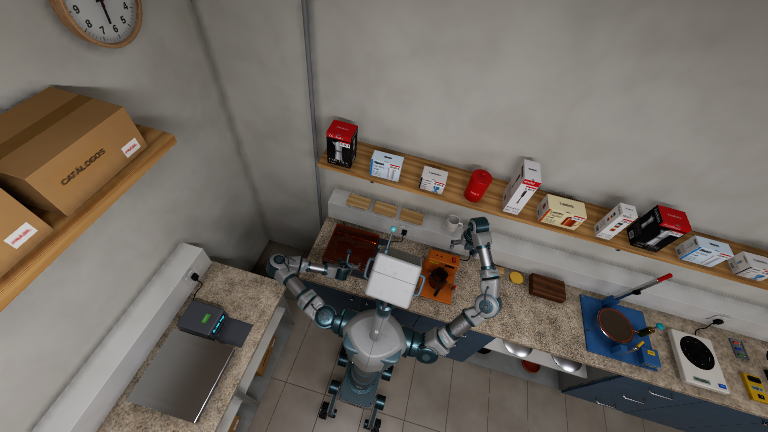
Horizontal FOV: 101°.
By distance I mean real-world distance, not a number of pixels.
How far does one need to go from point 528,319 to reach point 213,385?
1.822m

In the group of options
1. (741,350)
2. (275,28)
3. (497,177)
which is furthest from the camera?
(741,350)

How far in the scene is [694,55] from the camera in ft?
3.775

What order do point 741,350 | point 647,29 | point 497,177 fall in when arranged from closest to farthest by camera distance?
point 647,29 → point 497,177 → point 741,350

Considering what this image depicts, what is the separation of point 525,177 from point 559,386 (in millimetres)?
2003

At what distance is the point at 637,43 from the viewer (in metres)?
1.167

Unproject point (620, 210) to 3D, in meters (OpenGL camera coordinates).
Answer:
(1.121, 0.026, -1.499)

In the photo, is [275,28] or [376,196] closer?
[275,28]

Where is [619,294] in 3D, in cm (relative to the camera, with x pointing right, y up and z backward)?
(148.3, -49.4, -199.3)

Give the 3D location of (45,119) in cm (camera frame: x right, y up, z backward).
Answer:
(-98.0, 27.9, -91.6)

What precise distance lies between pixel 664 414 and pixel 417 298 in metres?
2.043

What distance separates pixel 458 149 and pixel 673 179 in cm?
103.9

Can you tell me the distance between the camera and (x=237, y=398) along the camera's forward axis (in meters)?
1.904

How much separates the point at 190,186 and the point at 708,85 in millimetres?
2458

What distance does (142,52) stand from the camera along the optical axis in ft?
4.323

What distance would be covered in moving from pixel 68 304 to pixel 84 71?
3.044 feet

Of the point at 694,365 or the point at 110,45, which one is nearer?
the point at 110,45

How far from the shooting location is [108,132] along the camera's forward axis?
3.155ft

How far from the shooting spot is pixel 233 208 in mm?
2342

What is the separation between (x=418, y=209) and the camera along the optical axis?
7.247 feet

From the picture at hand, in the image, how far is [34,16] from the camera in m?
0.953

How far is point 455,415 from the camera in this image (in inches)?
95.82

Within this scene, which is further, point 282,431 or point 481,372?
point 481,372
